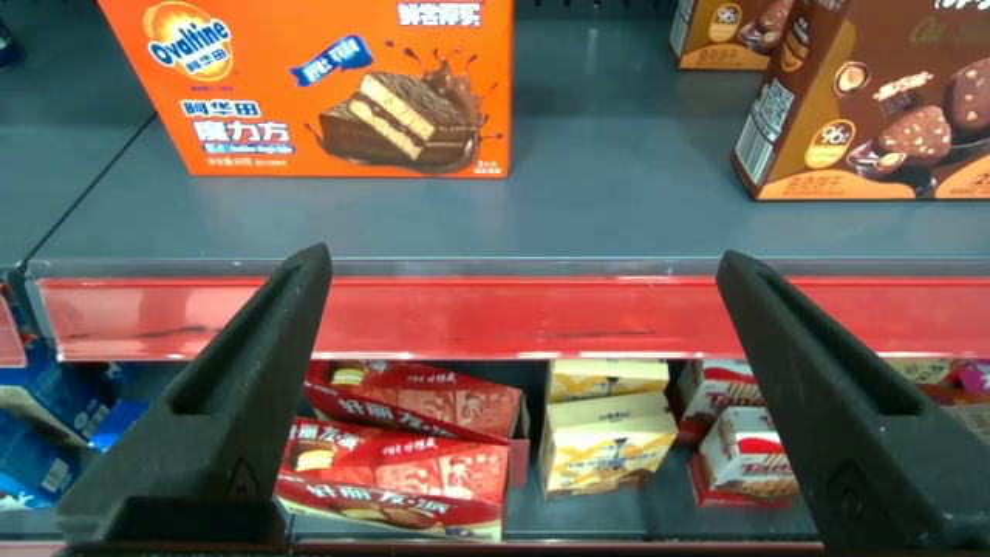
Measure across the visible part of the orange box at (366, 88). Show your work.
Physical span ≈ 19.3 cm
Edge pixels: (146, 88), (511, 88)
Span in the image = 511 − 146 = 365 px
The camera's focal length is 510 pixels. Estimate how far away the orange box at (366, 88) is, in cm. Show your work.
Depth = focal length × physical span / span in the image = 510 × 19.3 / 365 = 27.0 cm
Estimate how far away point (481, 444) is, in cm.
51.7
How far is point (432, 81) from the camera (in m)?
0.261
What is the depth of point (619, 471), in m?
0.545
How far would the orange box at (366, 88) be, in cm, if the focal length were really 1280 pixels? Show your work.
Depth = focal length × physical span / span in the image = 1280 × 19.3 / 365 = 67.7 cm
